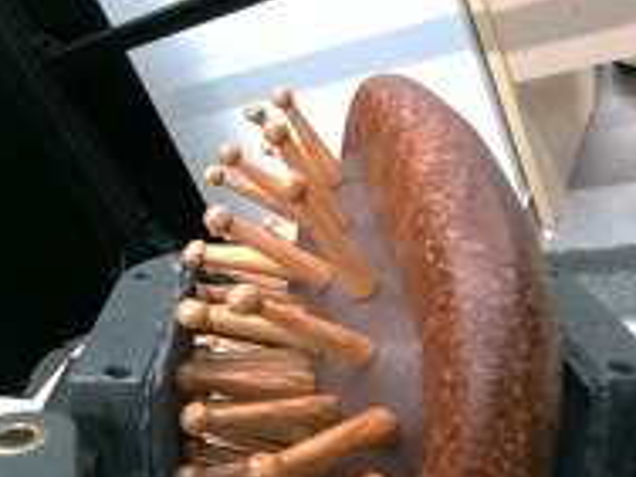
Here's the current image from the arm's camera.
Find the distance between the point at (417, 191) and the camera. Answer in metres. 0.084 m
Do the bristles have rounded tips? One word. Yes
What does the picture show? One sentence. A close-up of a brown brush with wooden, ball-tipped bristles between the dark jaws of a gripper.
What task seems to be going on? Gripping a hairbrush
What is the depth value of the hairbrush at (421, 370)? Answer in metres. 0.075 m
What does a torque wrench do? It tightens a fastener to a chosen torque.
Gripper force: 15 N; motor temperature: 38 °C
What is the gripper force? The gripper force is 15 N.
